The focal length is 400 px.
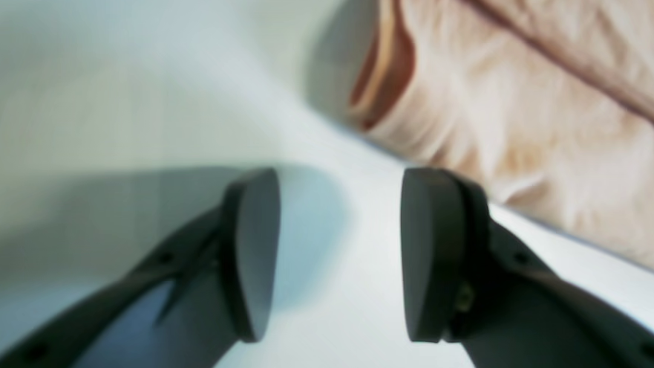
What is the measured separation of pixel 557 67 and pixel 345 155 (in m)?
0.104

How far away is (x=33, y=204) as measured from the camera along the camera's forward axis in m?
0.117

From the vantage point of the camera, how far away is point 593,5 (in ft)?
0.566

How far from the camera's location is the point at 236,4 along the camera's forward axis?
0.135 metres

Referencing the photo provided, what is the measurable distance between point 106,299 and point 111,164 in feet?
0.214

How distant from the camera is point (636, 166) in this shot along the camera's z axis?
18.5 cm

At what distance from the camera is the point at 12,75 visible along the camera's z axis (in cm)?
11.9

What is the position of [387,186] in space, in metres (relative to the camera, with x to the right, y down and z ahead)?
(0.022, 0.001, 0.146)

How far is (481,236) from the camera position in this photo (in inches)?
3.30

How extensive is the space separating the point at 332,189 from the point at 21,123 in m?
0.091

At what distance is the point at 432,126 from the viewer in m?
0.140

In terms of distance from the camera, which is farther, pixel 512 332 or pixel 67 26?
pixel 67 26

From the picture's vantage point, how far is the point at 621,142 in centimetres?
18.3

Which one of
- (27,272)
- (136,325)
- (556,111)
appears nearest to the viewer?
(136,325)

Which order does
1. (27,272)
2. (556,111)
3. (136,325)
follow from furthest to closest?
(556,111), (27,272), (136,325)

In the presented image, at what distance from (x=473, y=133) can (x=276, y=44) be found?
7.7cm

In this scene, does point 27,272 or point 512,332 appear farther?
point 27,272

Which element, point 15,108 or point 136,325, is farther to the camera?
point 15,108

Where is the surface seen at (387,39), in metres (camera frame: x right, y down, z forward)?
(0.021, -0.049, 0.140)

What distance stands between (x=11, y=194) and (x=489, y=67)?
16.4 centimetres

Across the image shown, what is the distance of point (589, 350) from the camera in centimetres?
5.7

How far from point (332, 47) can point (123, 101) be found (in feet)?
0.223

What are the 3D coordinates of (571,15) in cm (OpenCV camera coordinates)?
(10.2, -7.0, 16.9)
